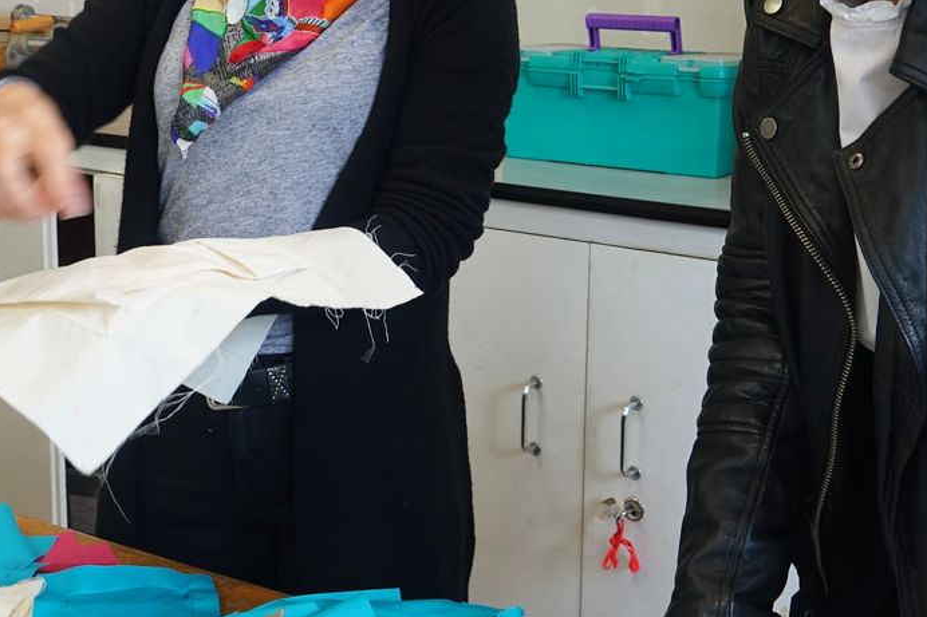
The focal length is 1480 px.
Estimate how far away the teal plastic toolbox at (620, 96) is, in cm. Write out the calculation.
Opposite edges: (514, 96), (732, 96)
Real size ~ 32.1 cm
Apparent size = 732 - 514 = 218 px
Distance = focal length * real size / apparent size = 1480 * 32.1 / 218 = 217.9 cm
